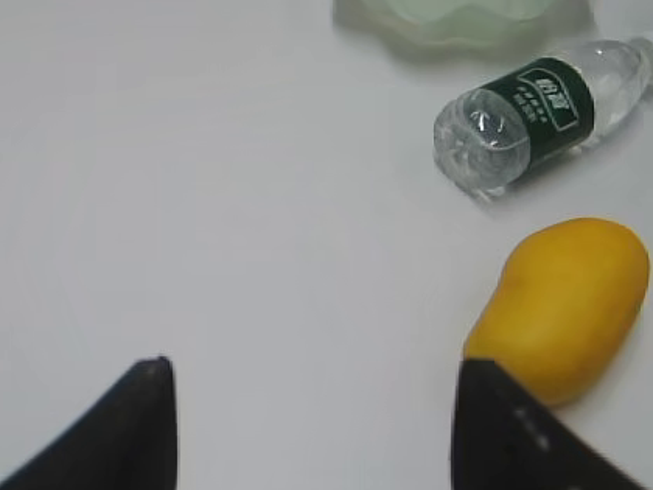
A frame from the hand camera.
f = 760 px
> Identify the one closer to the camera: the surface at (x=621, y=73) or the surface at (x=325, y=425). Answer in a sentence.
The nearer one is the surface at (x=325, y=425).
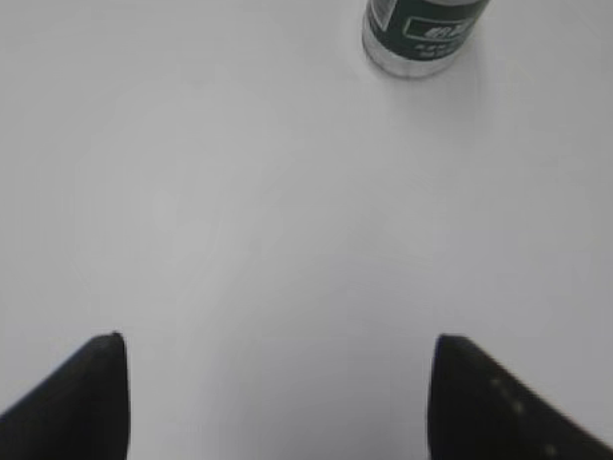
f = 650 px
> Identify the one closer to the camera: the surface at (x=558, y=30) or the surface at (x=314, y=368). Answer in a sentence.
The nearer one is the surface at (x=314, y=368).
